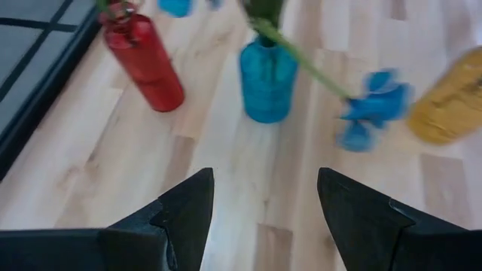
What gripper opening do I need for the blue vase at (268, 65)? I need it in millimeters. A rough figure will do. -> 58
What's the as-the-crow-flies distance from the blue vase at (268, 65) to the red vase at (131, 37)? I need it in millimeters. A rough figure will do. -> 136
